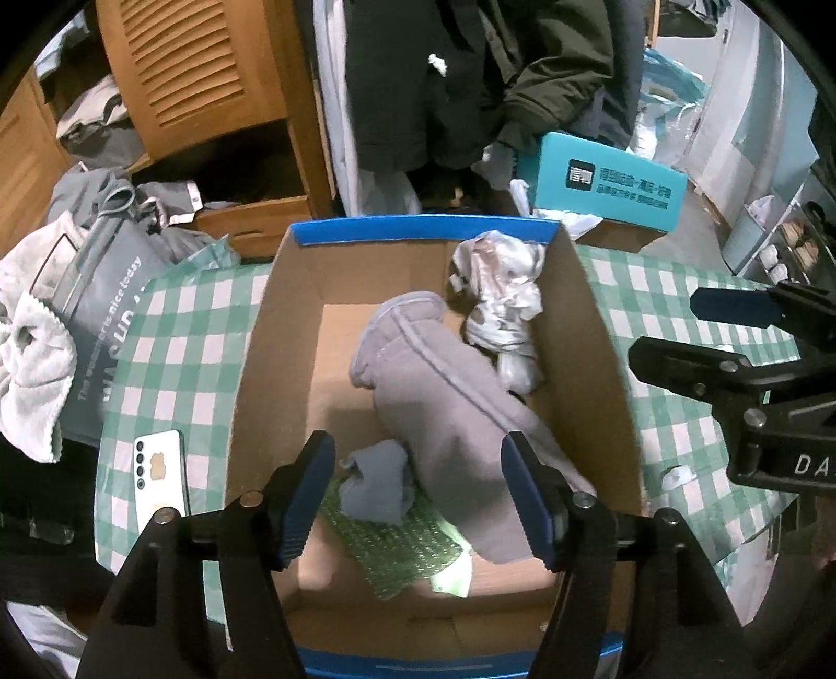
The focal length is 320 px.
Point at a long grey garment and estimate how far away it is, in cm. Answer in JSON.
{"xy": [449, 396], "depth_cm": 20.7}
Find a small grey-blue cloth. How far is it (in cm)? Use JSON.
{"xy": [376, 486], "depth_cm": 19.8}
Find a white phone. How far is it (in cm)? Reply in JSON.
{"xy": [159, 476], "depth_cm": 23.4}
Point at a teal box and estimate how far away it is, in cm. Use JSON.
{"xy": [606, 188], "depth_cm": 42.6}
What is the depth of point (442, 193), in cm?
78.1
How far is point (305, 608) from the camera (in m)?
0.186
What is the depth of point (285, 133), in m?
0.498
